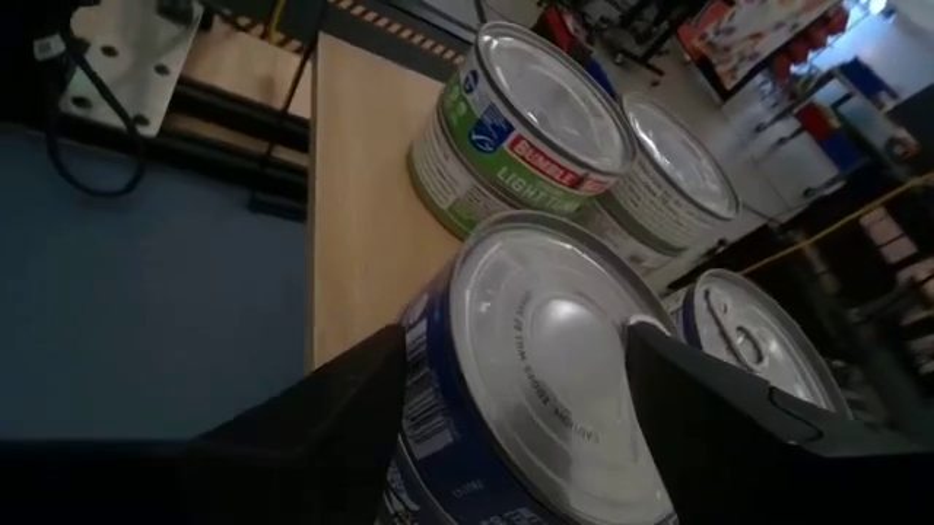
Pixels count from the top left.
grip width for the green-labelled tin at (511, 131): 3.0 in
line length the light wood board at (350, 190) to the blue-labelled tin at (540, 336): 4.6 in
the blue-labelled tin at (540, 336) distance from viewpoint: 4.3 in
